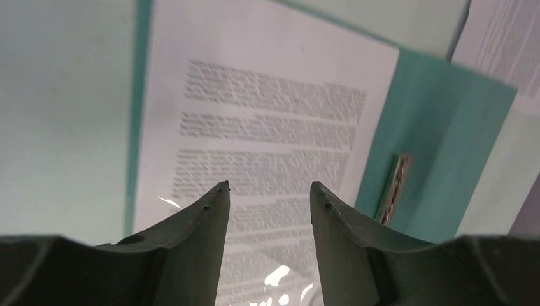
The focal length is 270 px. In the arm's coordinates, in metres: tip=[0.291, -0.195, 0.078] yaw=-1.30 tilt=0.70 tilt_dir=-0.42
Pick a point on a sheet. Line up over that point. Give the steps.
Sheet: at (269, 81)
Spot straight below the gripper: (228, 155)
Error right in the image ≈ 0.034 m
Error up in the image ≈ 0.053 m
Image right, in the arm's axes = (cos(yaw), sin(yaw)) = (cos(-1.30), sin(-1.30)) = (0.267, -0.964)
Image up, in the arm's axes = (-sin(yaw), cos(yaw)) = (0.964, 0.267)
Move = error right × image right + error up × image up = 0.034 × (0.267, -0.964) + 0.053 × (0.964, 0.267) = (0.060, -0.019) m
New position = tip + move = (0.291, -0.195) + (0.060, -0.019) = (0.351, -0.214) m
Length of the move = √(0.060² + (-0.019)²) = 0.063 m
Already lined up (within 0.02 m)? 0.063 ≥ 0.02, so no
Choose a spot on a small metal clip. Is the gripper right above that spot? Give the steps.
Small metal clip: at (404, 160)
Spot straight below the gripper: (228, 155)
Error right in the image ≈ 0.200 m
Error up in the image ≈ -0.039 m
Image right, in the arm's axes = (cos(yaw), sin(yaw)) = (cos(-1.30), sin(-1.30)) = (0.267, -0.964)
Image up, in the arm's axes = (-sin(yaw), cos(yaw)) = (0.964, 0.267)
Move = error right × image right + error up × image up = 0.200 × (0.267, -0.964) + (-0.039) × (0.964, 0.267) = (0.016, -0.203) m
New position = tip + move = (0.291, -0.195) + (0.016, -0.203) = (0.307, -0.398) m
Length of the move = √(0.016² + (-0.203)²) = 0.204 m
Lined up (within 0.02 m)? 0.204 ≥ 0.02, so no
